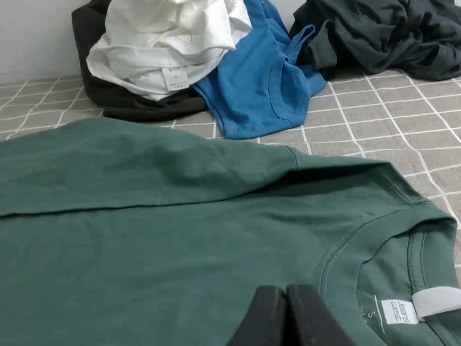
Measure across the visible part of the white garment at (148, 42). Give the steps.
True size ~ 17.7 cm
Endpoints: (97, 42), (236, 42)
Size in the image = 236 - 97 = 139 px
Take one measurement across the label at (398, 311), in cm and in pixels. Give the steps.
True size ~ 2.0 cm
Endpoints: (383, 311), (415, 311)
Size in the image = 415 - 383 = 32 px
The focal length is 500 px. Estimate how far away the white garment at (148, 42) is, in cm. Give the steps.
Distance = focal length * true size / size in the image = 500 * 17.7 / 139 = 63.7 cm
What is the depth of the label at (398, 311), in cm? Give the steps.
Distance = focal length * true size / size in the image = 500 * 2.0 / 32 = 31.2 cm
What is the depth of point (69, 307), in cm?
35.3
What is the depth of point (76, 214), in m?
0.449
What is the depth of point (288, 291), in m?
0.113
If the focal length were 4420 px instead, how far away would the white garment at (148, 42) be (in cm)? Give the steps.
Distance = focal length * true size / size in the image = 4420 * 17.7 / 139 = 562.8 cm
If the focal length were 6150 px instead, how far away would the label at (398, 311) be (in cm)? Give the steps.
Distance = focal length * true size / size in the image = 6150 * 2.0 / 32 = 384.4 cm
